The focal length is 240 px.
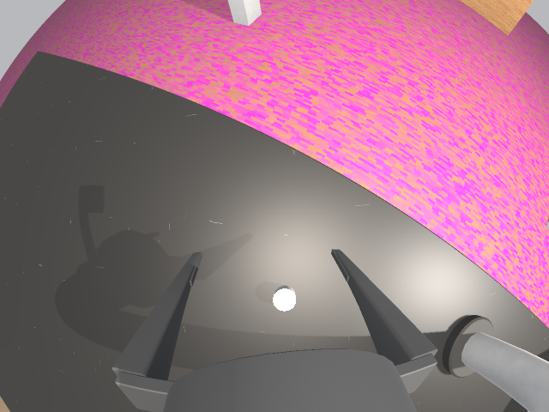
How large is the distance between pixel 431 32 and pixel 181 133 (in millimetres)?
1728

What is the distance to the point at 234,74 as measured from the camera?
1.022 meters

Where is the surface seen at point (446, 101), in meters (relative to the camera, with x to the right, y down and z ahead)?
(0.896, -0.528, 0.948)

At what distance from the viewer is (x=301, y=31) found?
1.065 metres

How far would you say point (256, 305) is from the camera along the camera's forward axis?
258 mm

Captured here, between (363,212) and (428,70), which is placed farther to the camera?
(428,70)

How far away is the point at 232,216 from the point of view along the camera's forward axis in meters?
0.279

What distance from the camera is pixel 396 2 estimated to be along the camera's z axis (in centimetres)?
111.9

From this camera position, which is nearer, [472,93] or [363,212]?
[363,212]

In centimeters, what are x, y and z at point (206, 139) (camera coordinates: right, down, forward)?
(-8.9, -8.8, 30.0)

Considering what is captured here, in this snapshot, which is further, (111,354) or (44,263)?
(44,263)

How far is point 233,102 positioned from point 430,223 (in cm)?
97.8

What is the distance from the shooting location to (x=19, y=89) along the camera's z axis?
396mm

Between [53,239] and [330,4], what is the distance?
171.8cm

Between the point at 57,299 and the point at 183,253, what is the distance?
0.894 feet

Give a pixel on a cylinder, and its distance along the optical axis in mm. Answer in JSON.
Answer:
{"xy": [284, 298], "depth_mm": 234}

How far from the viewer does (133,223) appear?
283 mm

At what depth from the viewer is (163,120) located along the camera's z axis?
311 millimetres
